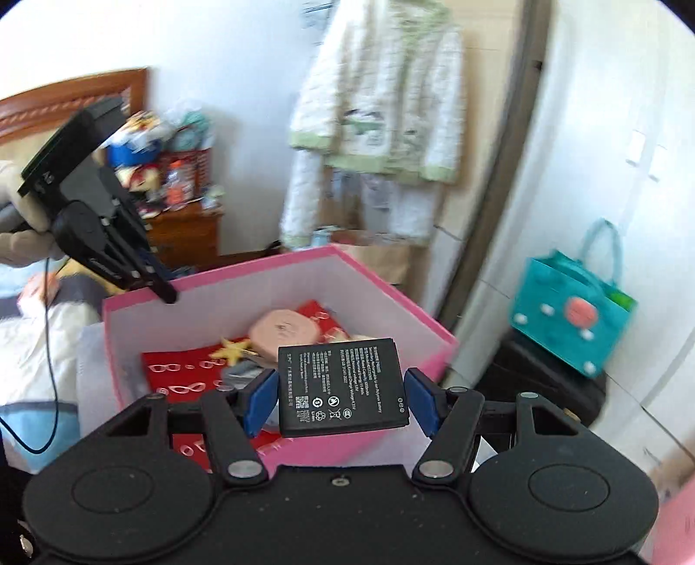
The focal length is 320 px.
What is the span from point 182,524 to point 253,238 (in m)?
1.693

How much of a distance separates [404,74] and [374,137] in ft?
0.793

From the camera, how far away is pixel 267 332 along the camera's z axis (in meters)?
0.374

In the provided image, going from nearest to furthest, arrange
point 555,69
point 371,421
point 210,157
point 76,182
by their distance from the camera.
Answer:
1. point 371,421
2. point 76,182
3. point 555,69
4. point 210,157

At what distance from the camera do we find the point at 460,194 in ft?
3.576

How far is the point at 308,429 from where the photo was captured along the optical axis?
0.390 ft

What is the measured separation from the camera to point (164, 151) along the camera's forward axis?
1.049 m

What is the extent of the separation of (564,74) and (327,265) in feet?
2.899

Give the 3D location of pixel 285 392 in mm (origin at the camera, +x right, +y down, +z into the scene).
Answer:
(-22, 36, 128)

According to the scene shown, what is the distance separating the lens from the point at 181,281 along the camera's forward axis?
0.303 meters

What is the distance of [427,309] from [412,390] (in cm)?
128.2

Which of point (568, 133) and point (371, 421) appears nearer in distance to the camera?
point (371, 421)

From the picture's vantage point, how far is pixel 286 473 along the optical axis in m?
0.056

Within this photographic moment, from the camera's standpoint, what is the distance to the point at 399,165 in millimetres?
956

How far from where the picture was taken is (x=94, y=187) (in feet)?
0.667

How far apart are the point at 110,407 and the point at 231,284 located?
20.0 cm

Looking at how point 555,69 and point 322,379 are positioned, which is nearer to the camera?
point 322,379

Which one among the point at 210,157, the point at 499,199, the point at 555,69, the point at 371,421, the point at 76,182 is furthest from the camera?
the point at 210,157

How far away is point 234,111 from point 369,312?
126.8 cm

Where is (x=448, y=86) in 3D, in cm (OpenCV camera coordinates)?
(35.1, -70.0, 83.0)

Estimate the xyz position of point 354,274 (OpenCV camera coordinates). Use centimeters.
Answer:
(1.8, -3.6, 39.8)

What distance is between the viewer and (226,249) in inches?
62.49
